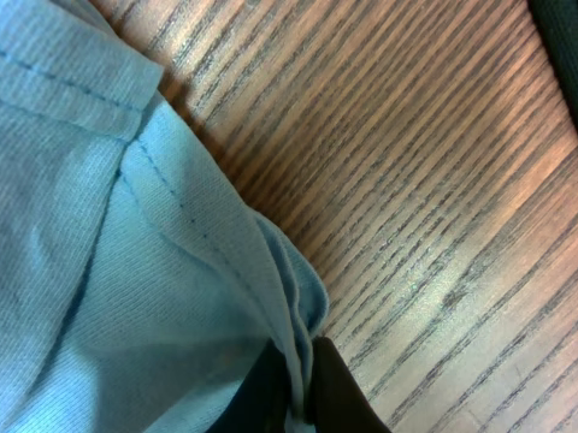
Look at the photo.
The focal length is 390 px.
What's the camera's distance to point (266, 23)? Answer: Point (266, 23) lies at roughly 8.1 centimeters from the camera.
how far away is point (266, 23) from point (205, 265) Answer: Point (266, 23) lies at a distance from point (205, 265) of about 5.3 centimeters.
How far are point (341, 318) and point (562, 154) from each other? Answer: The distance from point (341, 318) to point (562, 154) is 6.6 centimeters.
